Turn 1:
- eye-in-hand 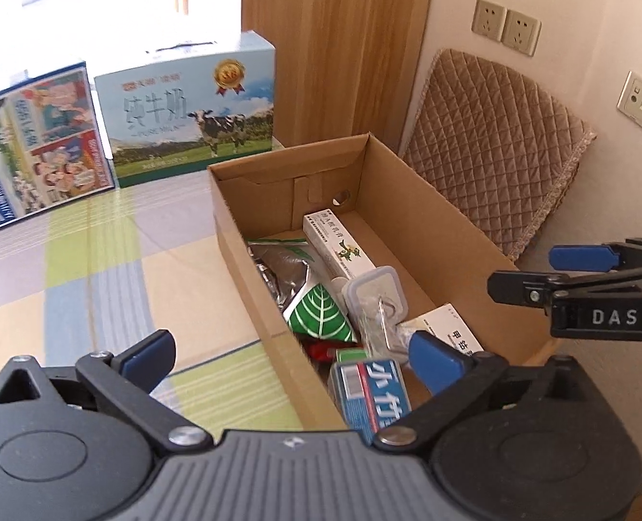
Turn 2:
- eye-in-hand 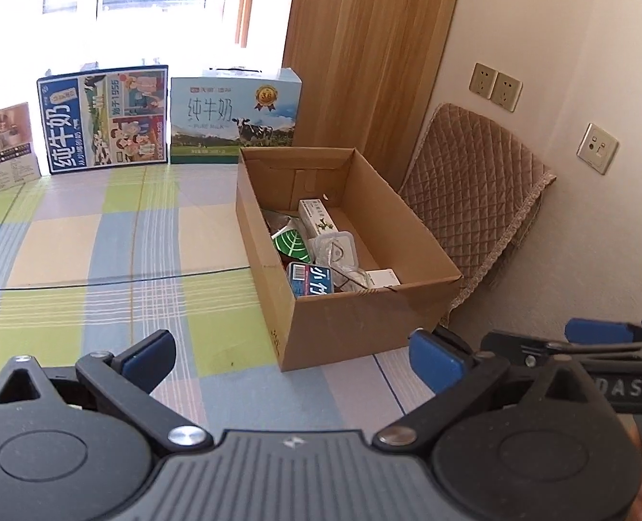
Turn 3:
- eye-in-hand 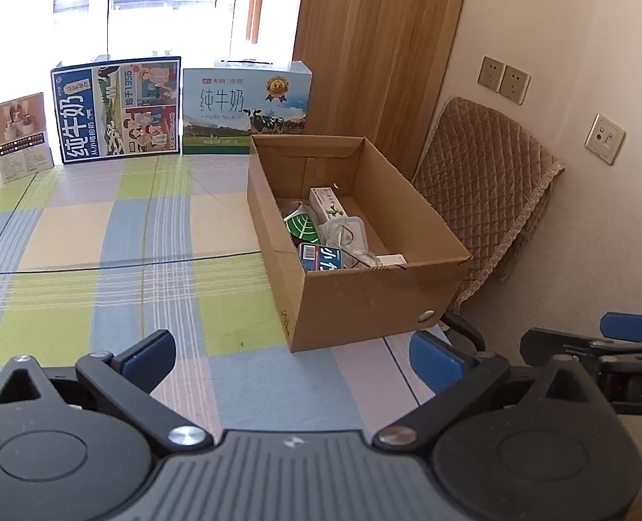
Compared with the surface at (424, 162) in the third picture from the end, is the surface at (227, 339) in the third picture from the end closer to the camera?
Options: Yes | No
Yes
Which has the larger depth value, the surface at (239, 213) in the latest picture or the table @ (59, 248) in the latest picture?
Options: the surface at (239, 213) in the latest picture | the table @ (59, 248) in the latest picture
the surface at (239, 213) in the latest picture
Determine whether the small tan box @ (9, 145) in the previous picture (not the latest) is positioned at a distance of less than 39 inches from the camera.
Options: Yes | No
Yes
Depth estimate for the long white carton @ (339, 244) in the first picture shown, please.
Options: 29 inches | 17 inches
17 inches
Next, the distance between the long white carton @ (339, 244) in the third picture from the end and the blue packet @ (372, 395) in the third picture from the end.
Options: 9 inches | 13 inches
9 inches
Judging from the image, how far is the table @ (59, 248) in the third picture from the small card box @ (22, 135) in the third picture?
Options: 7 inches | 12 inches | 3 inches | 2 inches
12 inches
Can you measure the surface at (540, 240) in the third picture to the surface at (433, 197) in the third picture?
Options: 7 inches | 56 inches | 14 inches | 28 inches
14 inches
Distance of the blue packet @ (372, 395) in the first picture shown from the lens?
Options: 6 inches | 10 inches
10 inches
